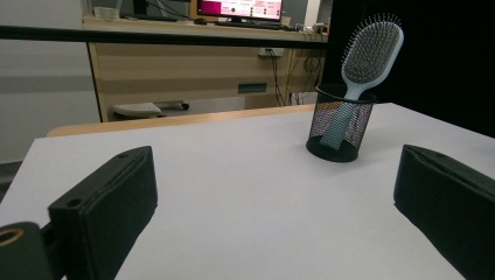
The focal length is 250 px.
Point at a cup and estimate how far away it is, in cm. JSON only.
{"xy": [341, 114], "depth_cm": 35.0}
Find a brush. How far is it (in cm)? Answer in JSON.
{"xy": [377, 39], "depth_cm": 37.3}
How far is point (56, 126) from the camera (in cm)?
123.4
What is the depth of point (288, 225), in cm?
25.4
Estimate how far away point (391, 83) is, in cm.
119.5
